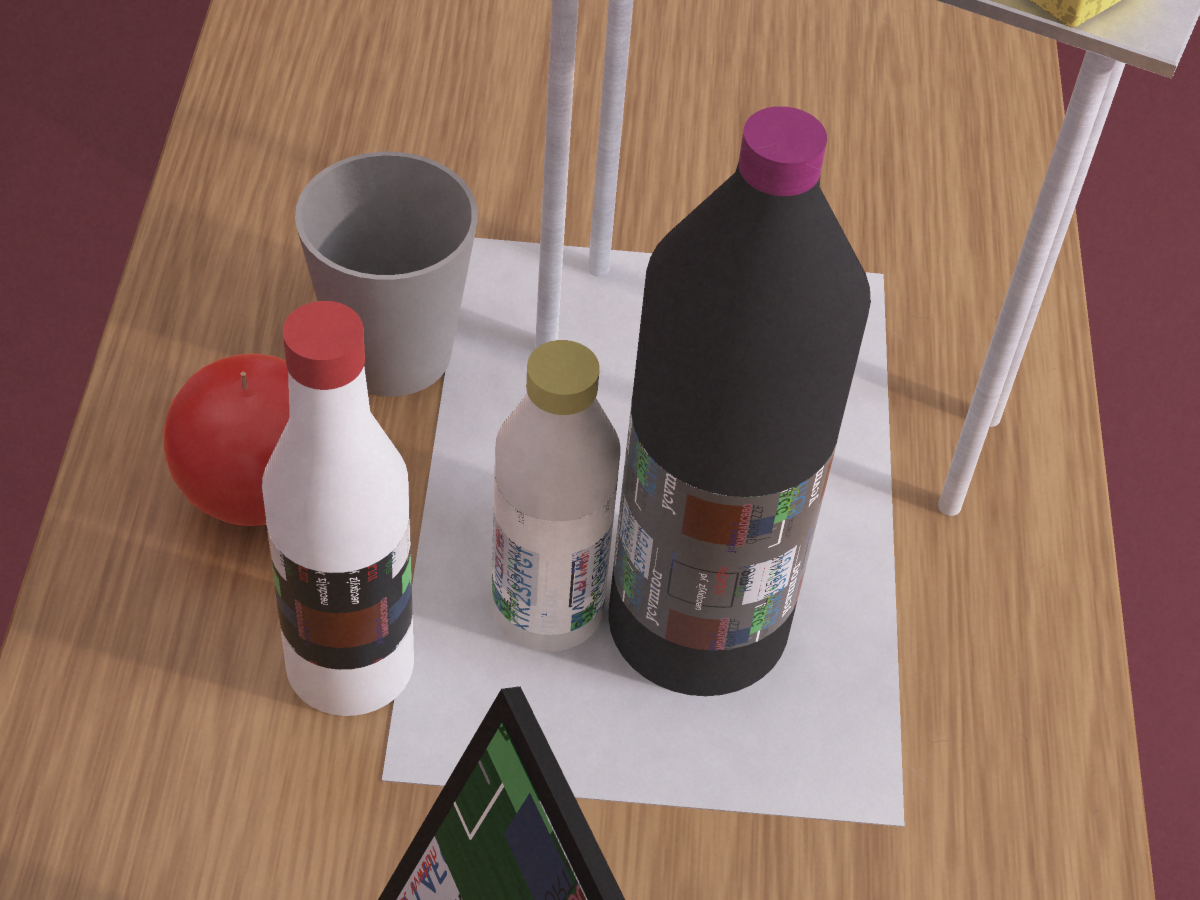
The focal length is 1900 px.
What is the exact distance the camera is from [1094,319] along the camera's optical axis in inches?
78.24

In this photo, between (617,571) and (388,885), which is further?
(617,571)

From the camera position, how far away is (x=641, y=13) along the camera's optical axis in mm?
1207

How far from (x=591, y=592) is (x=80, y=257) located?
123.0 centimetres

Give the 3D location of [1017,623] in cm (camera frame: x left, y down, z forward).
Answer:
(-20.4, 8.5, 93.2)

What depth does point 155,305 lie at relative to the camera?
40.50 inches

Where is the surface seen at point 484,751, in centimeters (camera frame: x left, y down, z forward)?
(4.1, 10.8, 68.1)

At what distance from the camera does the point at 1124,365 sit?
1949 millimetres

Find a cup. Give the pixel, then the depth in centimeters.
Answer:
[392,237], 99.8 centimeters

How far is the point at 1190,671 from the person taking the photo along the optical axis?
67.72 inches

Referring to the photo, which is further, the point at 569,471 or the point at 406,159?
the point at 406,159

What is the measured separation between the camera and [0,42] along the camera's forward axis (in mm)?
2157

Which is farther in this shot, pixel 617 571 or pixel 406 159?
pixel 406 159

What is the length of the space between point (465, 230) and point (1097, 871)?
16.91 inches

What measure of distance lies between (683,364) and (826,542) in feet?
0.836

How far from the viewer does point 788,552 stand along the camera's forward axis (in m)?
0.820

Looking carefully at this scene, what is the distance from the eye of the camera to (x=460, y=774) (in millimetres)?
696

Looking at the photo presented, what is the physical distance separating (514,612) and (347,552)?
0.132 metres
